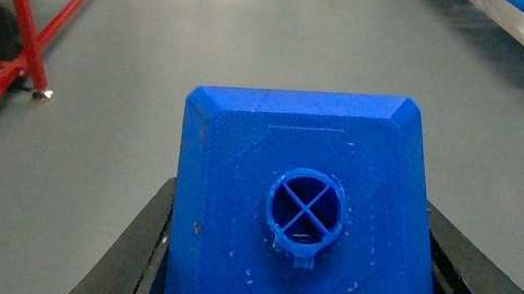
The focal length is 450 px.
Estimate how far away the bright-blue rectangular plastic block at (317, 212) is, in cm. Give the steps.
Real span ≈ 4.1 cm
Endpoints: (173, 212), (426, 212)
Span in pixels = 426 - 173 = 253 px
Depth = focal length × real span / span in pixels = 450 × 4.1 / 253 = 7.3 cm
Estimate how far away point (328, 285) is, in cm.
6.6
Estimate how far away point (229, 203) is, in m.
0.069
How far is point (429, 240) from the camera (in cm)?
7.4
